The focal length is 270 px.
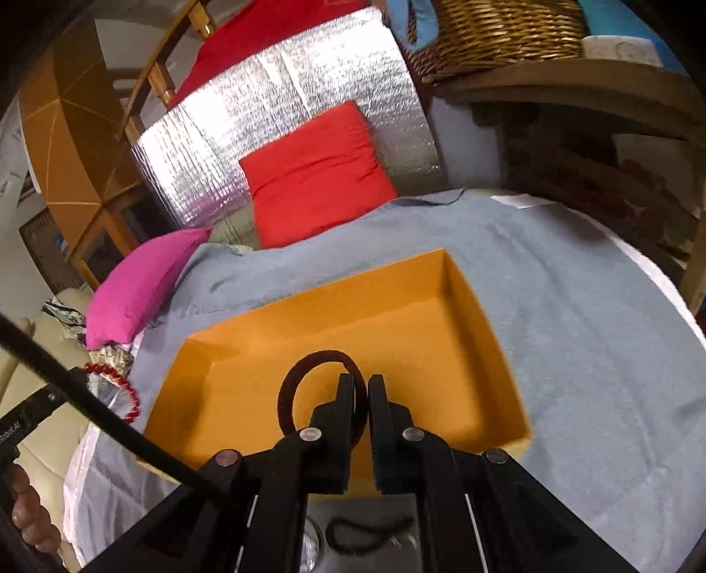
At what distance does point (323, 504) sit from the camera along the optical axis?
174mm

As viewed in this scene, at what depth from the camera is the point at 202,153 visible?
0.708 metres

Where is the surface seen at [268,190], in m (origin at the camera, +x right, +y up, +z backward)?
(-0.262, 0.356, -0.713)

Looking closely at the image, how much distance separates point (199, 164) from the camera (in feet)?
2.406

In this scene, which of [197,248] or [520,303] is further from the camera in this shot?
[197,248]

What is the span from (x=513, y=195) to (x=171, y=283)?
30.45 inches

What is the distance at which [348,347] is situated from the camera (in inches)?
11.37

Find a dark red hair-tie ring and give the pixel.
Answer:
(291, 388)

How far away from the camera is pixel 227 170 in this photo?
0.768m

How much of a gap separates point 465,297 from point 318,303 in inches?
6.16

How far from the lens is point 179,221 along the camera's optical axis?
2.823 feet

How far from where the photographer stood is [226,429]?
0.260 m

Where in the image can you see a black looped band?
(371, 533)

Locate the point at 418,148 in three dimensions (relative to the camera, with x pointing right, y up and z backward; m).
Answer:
(0.196, 0.519, -0.741)

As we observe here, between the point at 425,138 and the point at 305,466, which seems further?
the point at 425,138

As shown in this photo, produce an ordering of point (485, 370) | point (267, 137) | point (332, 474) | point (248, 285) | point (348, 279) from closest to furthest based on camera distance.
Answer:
1. point (332, 474)
2. point (485, 370)
3. point (348, 279)
4. point (248, 285)
5. point (267, 137)

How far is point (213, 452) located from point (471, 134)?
1040mm

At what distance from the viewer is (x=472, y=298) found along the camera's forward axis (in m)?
0.201

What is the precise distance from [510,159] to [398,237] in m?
0.666
